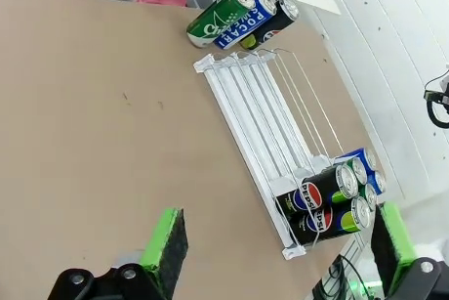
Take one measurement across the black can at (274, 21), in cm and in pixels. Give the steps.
True span ~ 14.3 cm
Edges: (248, 49), (294, 2)
Span in the image = sqrt((294 - 248)**2 + (49 - 2)**2) = 66 px
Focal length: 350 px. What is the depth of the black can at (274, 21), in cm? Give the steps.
Depth = focal length * true span / span in the image = 350 * 14.3 / 66 = 75.8 cm
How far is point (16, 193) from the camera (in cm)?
31.3
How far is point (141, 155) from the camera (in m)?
0.454
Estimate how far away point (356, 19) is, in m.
1.913
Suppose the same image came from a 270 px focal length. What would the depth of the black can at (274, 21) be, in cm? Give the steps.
Depth = focal length * true span / span in the image = 270 * 14.3 / 66 = 58.5 cm
